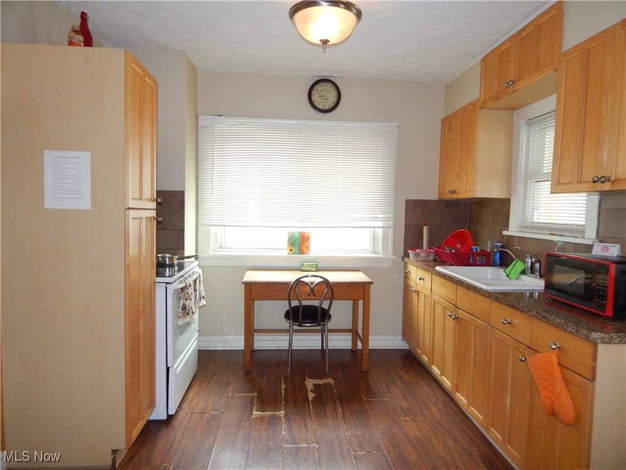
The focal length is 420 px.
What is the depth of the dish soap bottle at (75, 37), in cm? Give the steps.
Edges: (75, 25), (75, 46)
Actual size ≈ 10.6 cm
Size in pixels = 46 - 25 = 21 px
Distance from the camera = focal length * actual size / size in pixels = 420 * 10.6 / 21 = 212.0 cm
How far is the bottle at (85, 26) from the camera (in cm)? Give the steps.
Edges: (81, 11), (88, 47)
Actual size ≈ 20.0 cm
Size in pixels = sqrt((88 - 81)^2 + (47 - 11)^2) = 37 px
Distance from the camera = focal length * actual size / size in pixels = 420 * 20.0 / 37 = 227.0 cm
